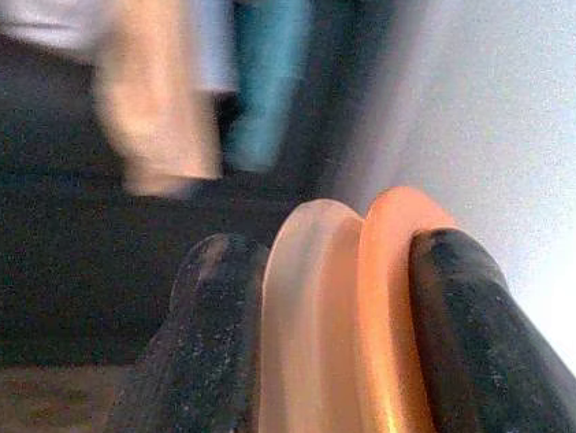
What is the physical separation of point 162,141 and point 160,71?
2.55 inches

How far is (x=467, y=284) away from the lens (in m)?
0.074

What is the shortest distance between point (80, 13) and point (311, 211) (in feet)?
1.578

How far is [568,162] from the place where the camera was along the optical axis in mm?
544

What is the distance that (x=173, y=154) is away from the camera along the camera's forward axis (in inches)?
21.07

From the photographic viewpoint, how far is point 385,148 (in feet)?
2.936

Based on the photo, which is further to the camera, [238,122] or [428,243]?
[238,122]

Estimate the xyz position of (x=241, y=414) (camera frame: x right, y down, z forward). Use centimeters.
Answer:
(-0.5, 2.2, 6.1)

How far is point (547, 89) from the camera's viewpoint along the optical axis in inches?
22.91

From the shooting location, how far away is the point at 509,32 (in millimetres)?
658

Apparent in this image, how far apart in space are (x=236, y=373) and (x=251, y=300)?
0.016m

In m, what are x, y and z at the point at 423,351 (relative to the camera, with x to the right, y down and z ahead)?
(0.018, 0.018, 0.072)

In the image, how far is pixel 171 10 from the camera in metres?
0.468

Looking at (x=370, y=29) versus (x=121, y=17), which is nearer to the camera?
(x=121, y=17)

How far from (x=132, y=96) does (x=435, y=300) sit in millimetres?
473

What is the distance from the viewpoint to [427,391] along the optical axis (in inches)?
2.73

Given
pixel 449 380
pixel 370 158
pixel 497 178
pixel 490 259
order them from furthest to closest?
pixel 370 158
pixel 497 178
pixel 490 259
pixel 449 380

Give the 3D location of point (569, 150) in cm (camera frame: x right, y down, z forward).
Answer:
(27.9, -6.5, 54.4)

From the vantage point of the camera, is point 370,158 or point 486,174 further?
point 370,158

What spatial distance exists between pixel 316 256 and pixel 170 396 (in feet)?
0.121

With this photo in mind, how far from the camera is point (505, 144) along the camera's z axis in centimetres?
63.7

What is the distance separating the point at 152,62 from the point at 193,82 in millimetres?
44

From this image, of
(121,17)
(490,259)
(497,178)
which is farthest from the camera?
(497,178)
